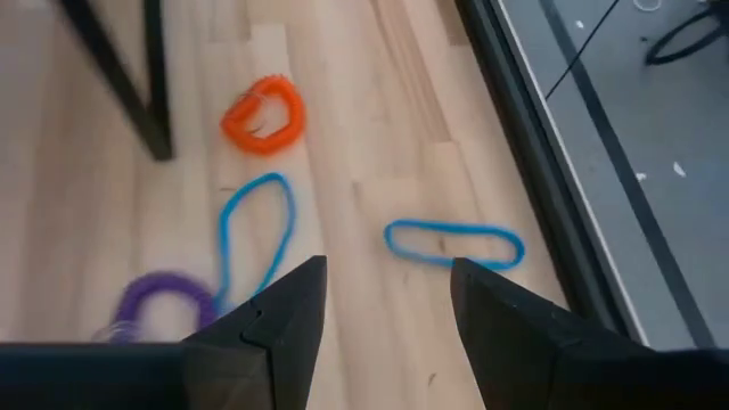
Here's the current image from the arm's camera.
(1) In a list sorted by increasing x-coordinate, would an object exactly at the image centre come after or before the purple coil at (168, 302)?
1) before 2) after
Solution: 2
(2) Would it be wrong to say the gripper is to the right of the orange coil at (264, 114) in the wrist camera image?
1) no 2) yes
Solution: 1
(3) If the left and right halves of the photo were swapped, would the purple coil at (168, 302) end up in the left half?
1) no 2) yes
Solution: 1
(4) In a sideways sweep starting at the far right edge of the camera view, does the gripper line up with the orange coil at (264, 114) before or after its current spot?
1) before 2) after
Solution: 2
